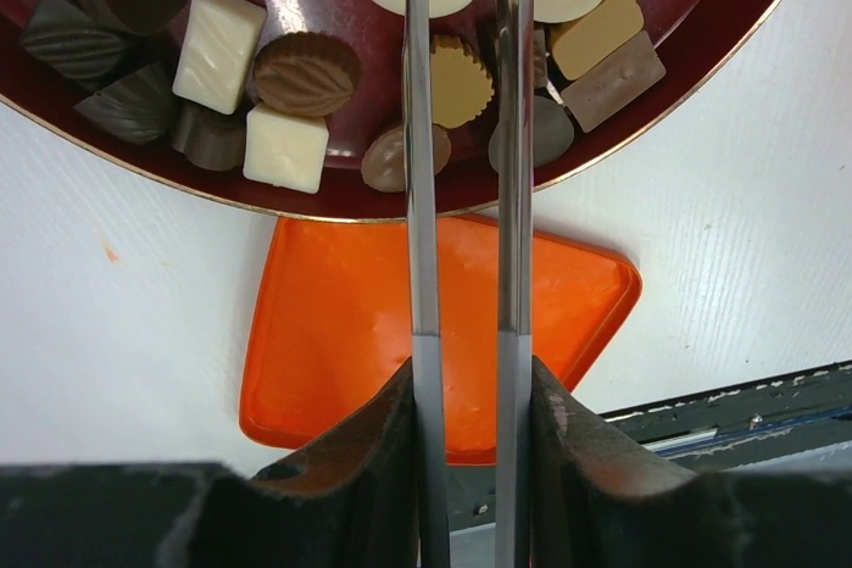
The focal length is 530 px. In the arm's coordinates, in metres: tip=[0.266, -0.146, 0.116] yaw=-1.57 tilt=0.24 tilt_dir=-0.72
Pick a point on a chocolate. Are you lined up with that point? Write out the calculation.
Chocolate: pixel (306, 63)
Going straight down, the gripper lands at: (474, 360)
Offset right in the picture ≈ -0.041 m
Offset up in the picture ≈ 0.057 m
Picture right, in the arm's axes = (cos(yaw), sin(yaw)) = (cos(-1.57), sin(-1.57)) = (0.001, -1.000)
Picture up, in the arm's axes = (-sin(yaw), cos(yaw)) = (1.000, 0.001)
Move = offset right × picture right + offset up × picture up = -0.041 × (0.001, -1.000) + 0.057 × (1.000, 0.001) = (0.057, 0.041) m
New position = tip + move = (0.266, -0.146) + (0.057, 0.041) = (0.323, -0.105) m
Distance to move = √(0.057² + 0.041²) = 0.070 m
Lined up (within 0.02 m)? 0.070 ≥ 0.02, so no
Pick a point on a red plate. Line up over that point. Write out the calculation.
Red plate: pixel (700, 27)
Going straight down, the gripper lands at: (474, 360)
Offset right in the picture ≈ 0.099 m
Offset up in the picture ≈ 0.061 m
Picture right, in the arm's axes = (cos(yaw), sin(yaw)) = (cos(-1.57), sin(-1.57)) = (0.001, -1.000)
Picture up, in the arm's axes = (-sin(yaw), cos(yaw)) = (1.000, 0.001)
Move = offset right × picture right + offset up × picture up = 0.099 × (0.001, -1.000) + 0.061 × (1.000, 0.001) = (0.061, -0.099) m
New position = tip + move = (0.266, -0.146) + (0.061, -0.099) = (0.327, -0.245) m
Distance to move = √(0.061² + (-0.099)²) = 0.116 m
Lined up before the move (within 0.02 m)? 0.116 ≥ 0.02, so no
